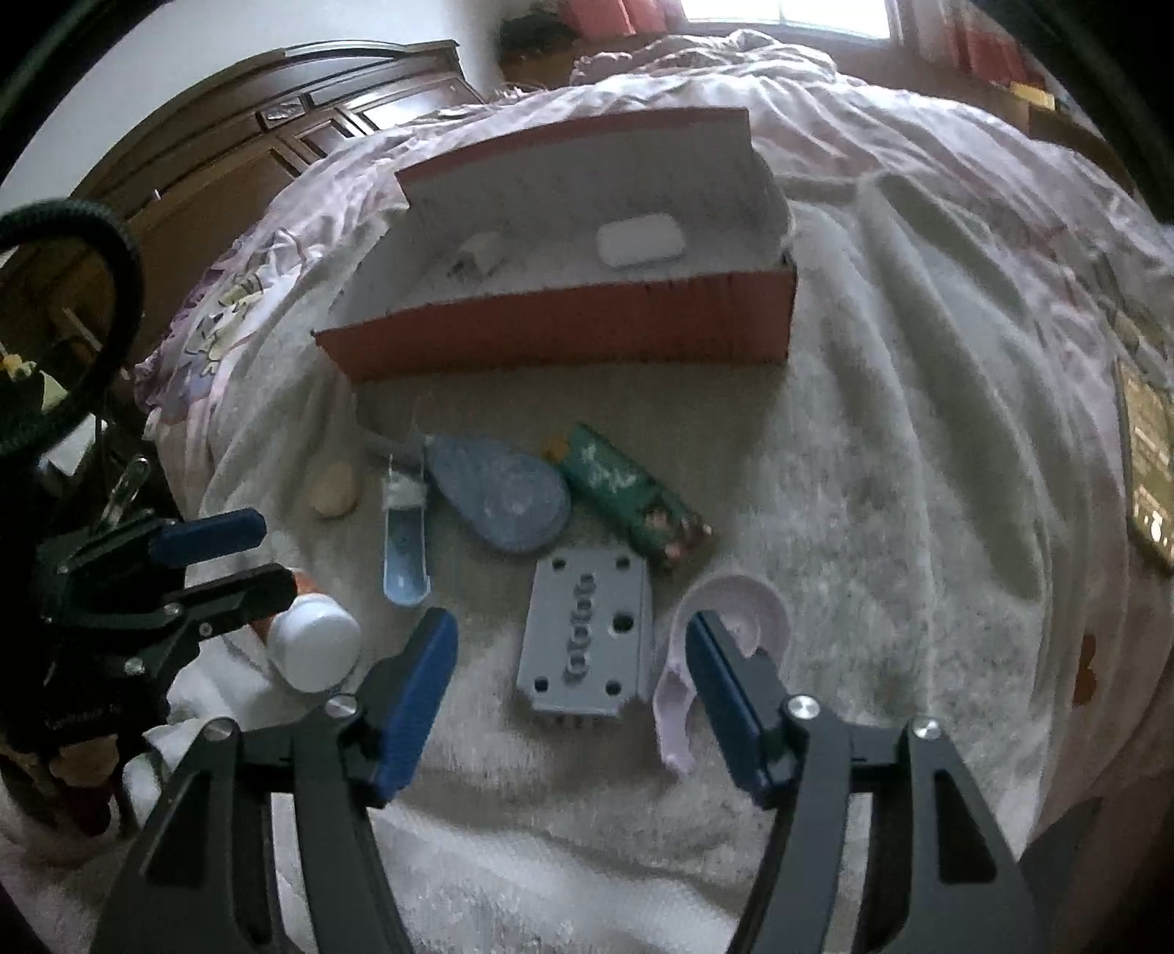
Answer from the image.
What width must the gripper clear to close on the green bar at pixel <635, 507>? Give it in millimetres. 26
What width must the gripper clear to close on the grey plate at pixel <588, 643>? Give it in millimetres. 44
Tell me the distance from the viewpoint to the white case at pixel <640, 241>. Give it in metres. 0.241
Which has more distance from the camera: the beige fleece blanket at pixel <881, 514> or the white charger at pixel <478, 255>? white charger
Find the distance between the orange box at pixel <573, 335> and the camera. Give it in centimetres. 20.4
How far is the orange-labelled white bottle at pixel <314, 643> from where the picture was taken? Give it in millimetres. 155
